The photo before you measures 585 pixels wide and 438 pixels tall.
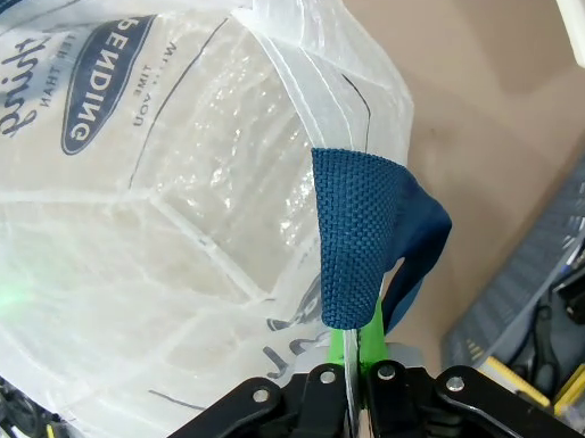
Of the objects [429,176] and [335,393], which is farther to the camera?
[429,176]

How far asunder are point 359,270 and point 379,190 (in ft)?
0.069

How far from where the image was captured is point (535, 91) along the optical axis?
0.332m

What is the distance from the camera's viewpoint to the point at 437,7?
34.7 cm

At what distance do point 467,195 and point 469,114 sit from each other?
7.6 centimetres

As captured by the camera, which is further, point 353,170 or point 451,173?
point 451,173

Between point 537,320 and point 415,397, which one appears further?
point 537,320

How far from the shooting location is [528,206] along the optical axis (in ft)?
1.123

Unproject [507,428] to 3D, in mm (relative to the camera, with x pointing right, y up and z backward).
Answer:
(47, -46, -74)

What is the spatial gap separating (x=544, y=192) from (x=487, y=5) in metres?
0.193

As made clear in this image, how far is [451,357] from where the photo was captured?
326 millimetres

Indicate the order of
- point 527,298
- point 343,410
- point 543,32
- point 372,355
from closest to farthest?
point 343,410 → point 372,355 → point 527,298 → point 543,32

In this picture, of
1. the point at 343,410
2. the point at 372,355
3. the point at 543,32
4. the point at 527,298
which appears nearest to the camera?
the point at 343,410

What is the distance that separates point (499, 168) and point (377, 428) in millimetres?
330

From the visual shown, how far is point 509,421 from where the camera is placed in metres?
0.075

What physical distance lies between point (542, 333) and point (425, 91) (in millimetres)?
262

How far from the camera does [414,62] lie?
35.8 cm

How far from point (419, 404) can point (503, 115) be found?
13.14 inches

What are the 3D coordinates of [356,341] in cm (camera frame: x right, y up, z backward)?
(1.8, -3.5, -11.3)

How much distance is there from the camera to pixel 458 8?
34.3 centimetres

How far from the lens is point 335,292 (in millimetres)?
107

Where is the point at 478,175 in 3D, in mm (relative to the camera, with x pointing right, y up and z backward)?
(171, 41, -352)

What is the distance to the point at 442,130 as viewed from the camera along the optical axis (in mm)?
357
